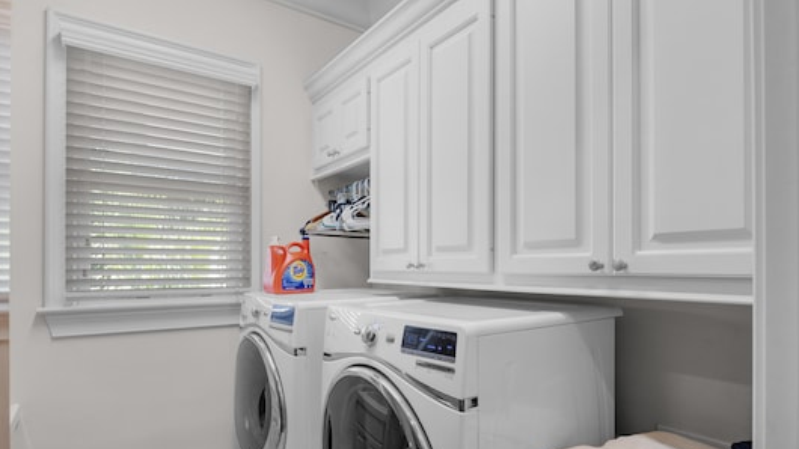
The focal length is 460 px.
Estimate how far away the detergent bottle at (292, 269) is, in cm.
216.4
